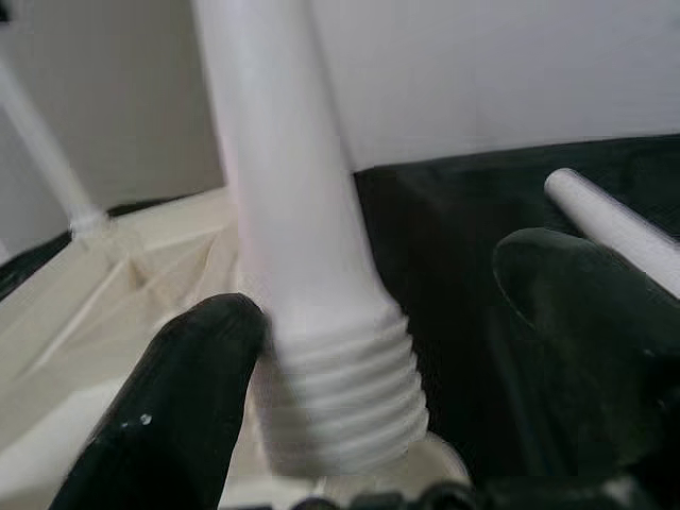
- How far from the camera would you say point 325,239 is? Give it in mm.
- About 101 mm
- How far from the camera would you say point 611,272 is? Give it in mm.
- About 71 mm
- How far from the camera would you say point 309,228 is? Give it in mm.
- About 101 mm
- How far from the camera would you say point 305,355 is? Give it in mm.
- About 90 mm
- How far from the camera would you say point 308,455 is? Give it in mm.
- About 92 mm
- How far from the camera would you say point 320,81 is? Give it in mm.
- About 109 mm
